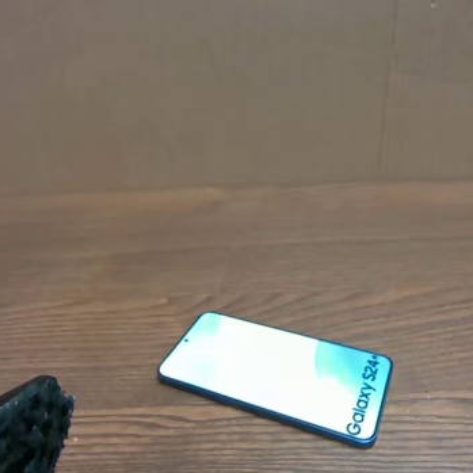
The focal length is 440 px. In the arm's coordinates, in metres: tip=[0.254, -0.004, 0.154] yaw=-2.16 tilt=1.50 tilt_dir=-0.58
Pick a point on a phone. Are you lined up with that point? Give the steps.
Phone: pixel (311, 381)
Spot straight below the gripper: below the picture
Gap right in the picture ≈ 0.020 m
Gap up in the picture ≈ 0.147 m
Picture right, in the arm's axes = (cos(yaw), sin(yaw)) = (cos(-2.16), sin(-2.16)) = (-0.556, -0.831)
Picture up, in the arm's axes = (-sin(yaw), cos(yaw)) = (0.831, -0.556)
Move = gap right × picture right + gap up × picture up = 0.020 × (-0.556, -0.831) + 0.147 × (0.831, -0.556) = (0.111, -0.098) m
Target = tip + move = (0.254, -0.004) + (0.111, -0.098) = (0.365, -0.102) m
Length of the move = √(0.111² + (-0.098)²) = 0.148 m
Lined up (within 0.02 m)? 0.148 ≥ 0.02, so no
